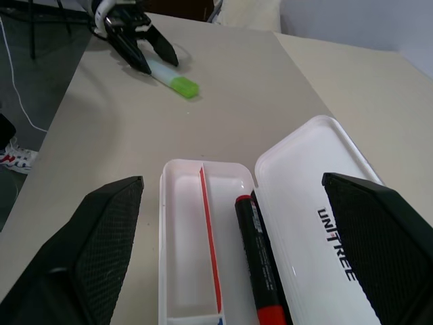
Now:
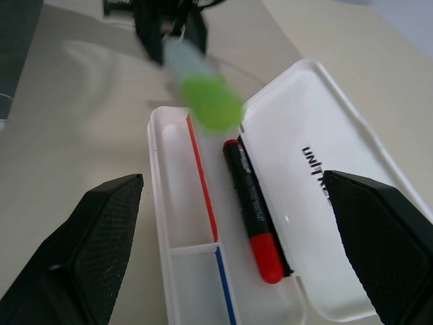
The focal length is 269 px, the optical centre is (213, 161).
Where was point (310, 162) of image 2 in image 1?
[326, 226]
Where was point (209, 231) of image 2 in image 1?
[213, 301]
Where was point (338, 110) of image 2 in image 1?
[356, 171]
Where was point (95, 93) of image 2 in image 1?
[113, 144]
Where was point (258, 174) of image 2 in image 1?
[270, 235]
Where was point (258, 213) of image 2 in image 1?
[268, 281]
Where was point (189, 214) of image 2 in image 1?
[193, 277]
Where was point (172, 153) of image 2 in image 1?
[181, 208]
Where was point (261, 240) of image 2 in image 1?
[270, 312]
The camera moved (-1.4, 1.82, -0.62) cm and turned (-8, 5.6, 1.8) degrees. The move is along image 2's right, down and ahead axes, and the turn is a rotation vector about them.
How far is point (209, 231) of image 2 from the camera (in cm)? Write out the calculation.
In image 1: (213, 301)
Lens distortion: small
Without the rotation = (213, 301) rotated by (8, -5.6, -1.8) degrees = (191, 257)
Shift in y = 257 - 231 = 26 px
Pixels from centre = 257 - 161 = 96 px
Depth = (focal length × move down - pixels from centre × move ahead) / shift = (269 × 1.82 - 96 × (-0.62)) / 26 = (489.58 - (-59.52)) / 26 = 549.1 / 26 = 21.1 cm
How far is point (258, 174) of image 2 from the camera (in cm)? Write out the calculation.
In image 1: (270, 235)
Lens distortion: small
Without the rotation = (270, 235) rotated by (8, -5.6, -1.8) degrees = (243, 194)
Shift in y = 194 - 174 = 20 px
Pixels from centre = 194 - 161 = 33 px
Depth = (focal length × move down - pixels from centre × move ahead) / shift = (269 × 1.82 - 33 × (-0.62)) / 20 = (489.58 - (-20.46)) / 20 = 510.04 / 20 = 25.5 cm
